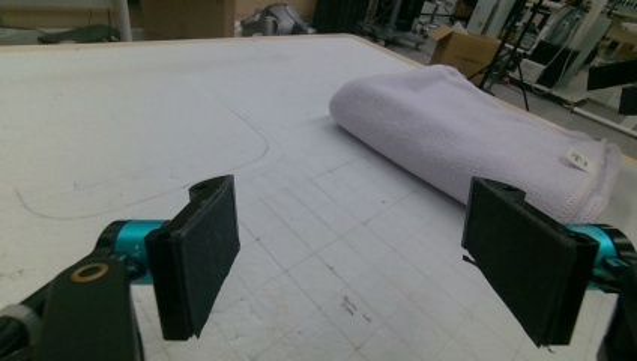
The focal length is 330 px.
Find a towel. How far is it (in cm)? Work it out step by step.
Pixel: (418, 113)
Opposite edges: (347, 83), (604, 204)
Apparent span = sqrt((604 - 347)**2 + (204 - 83)**2) = 284 px
True span ~ 19.0 cm
Distance from the camera = focal length * true span / apparent span = 330 * 19.0 / 284 = 22.1 cm
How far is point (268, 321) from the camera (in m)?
0.136
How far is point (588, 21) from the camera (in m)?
2.716
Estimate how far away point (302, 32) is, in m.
2.390
